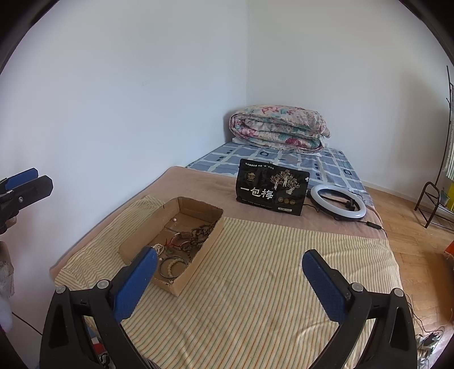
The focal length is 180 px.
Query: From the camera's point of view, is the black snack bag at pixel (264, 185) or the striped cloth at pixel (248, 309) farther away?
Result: the black snack bag
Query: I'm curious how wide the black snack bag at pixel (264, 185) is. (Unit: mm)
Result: approximately 147 mm
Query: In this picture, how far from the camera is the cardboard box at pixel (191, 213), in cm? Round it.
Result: approximately 53 cm
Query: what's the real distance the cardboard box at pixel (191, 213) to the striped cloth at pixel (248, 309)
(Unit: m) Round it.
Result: approximately 0.33 m
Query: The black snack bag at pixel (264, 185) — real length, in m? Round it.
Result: approximately 0.23 m
